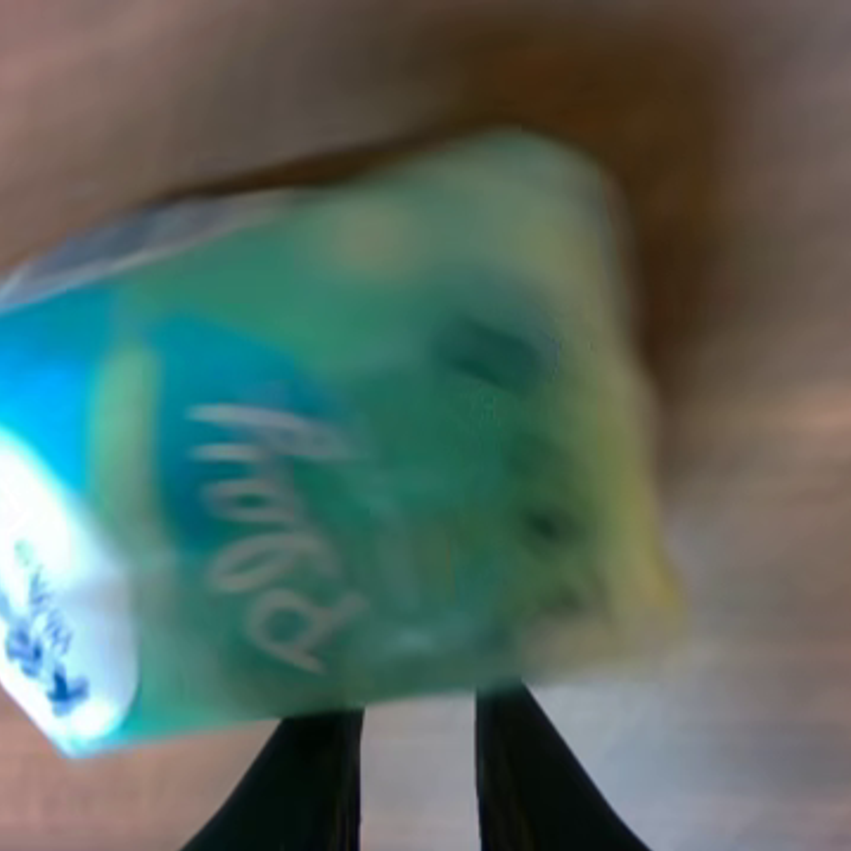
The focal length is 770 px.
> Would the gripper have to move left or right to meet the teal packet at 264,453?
left
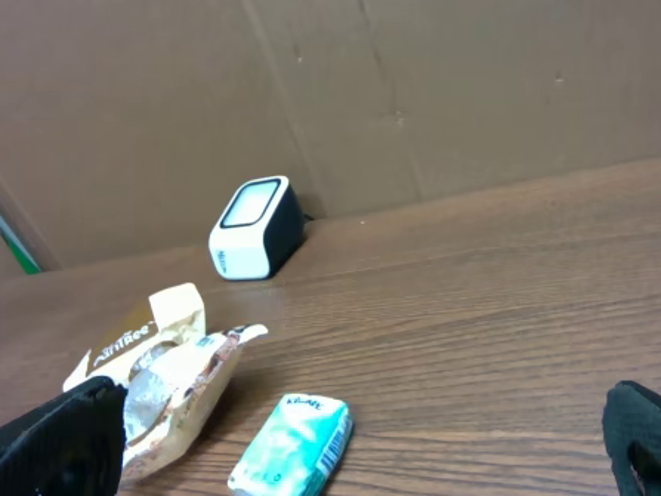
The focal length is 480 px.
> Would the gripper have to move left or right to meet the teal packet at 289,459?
left
